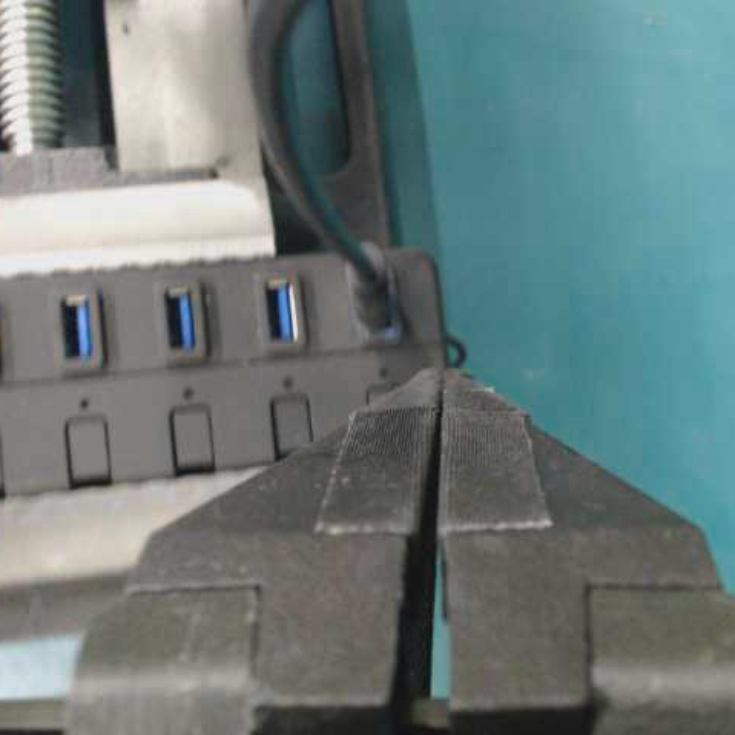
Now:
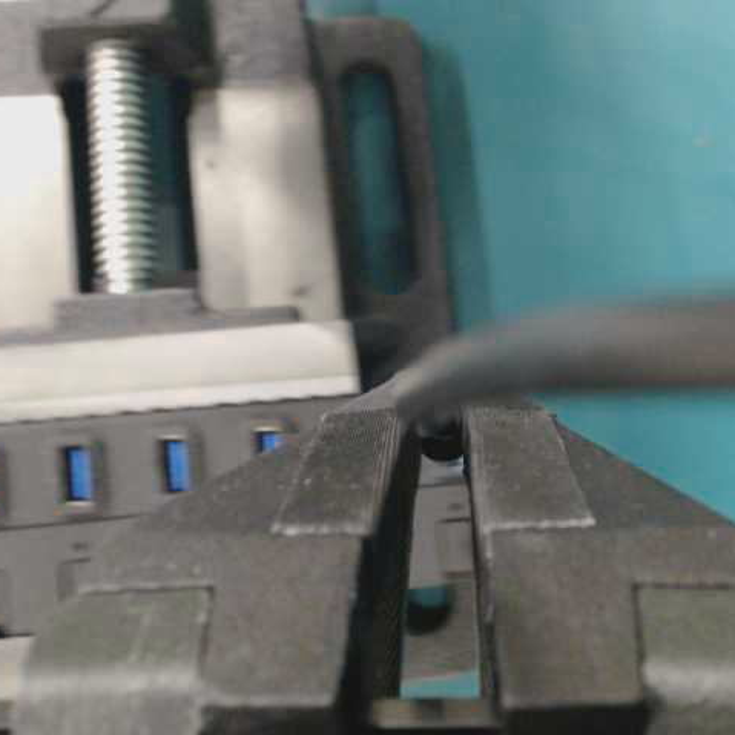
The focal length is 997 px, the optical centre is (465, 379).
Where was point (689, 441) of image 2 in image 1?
[636, 334]
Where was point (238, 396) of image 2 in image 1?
[150, 260]
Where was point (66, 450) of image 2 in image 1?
out of view
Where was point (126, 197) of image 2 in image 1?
[30, 55]
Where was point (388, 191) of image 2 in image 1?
[322, 70]
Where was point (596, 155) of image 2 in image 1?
[540, 37]
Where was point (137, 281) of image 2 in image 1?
[42, 141]
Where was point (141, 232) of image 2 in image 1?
[48, 92]
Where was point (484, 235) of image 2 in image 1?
[422, 118]
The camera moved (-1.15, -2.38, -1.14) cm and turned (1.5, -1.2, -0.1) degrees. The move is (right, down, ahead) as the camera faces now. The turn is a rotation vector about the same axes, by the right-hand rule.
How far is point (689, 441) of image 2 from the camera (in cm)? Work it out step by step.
Match in image 1: (636, 334)
Lens distortion: small
Without the rotation = (636, 334) rotated by (-1.5, 1.2, 0.1) degrees = (657, 360)
Parallax in y = 360 − 441 = -81 px
Pixels from centre = 360 − 379 = -19 px
Depth = (focal length × move down − pixels from centre × move ahead) ÷ parallax = (997 × (-2.38) − (-19) × (-1.14)) ÷ (-81) = (-2372.86 − 21.66) ÷ (-81) = -2394.52 ÷ (-81) = 29.6 cm
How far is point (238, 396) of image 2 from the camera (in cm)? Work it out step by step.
Match in image 1: (150, 260)
Lens distortion: small
Without the rotation = (150, 260) rotated by (-1.5, 1.2, 0.1) degrees = (174, 287)
Parallax in y = 287 − 396 = -109 px
Pixels from centre = 287 − 379 = -92 px
Depth = (focal length × move down − pixels from centre × move ahead) ÷ parallax = (997 × (-2.38) − (-92) × (-1.14)) ÷ (-109) = (-2372.86 − 104.88) ÷ (-109) = -2477.74 ÷ (-109) = 22.7 cm
